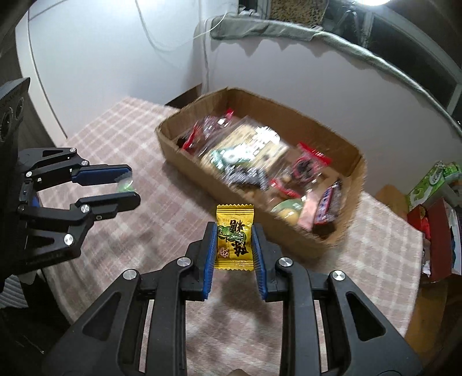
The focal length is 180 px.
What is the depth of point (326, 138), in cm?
23.8
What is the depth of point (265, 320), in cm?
14.1
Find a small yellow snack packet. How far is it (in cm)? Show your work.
Location: (234, 219)
Edges: (234, 204), (234, 269)
Apparent size = 269 - 204 = 65 px
Actual size ≈ 4.6 cm
Distance = focal length × actual size / apparent size = 180 × 4.6 / 65 = 12.7 cm
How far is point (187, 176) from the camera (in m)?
0.24
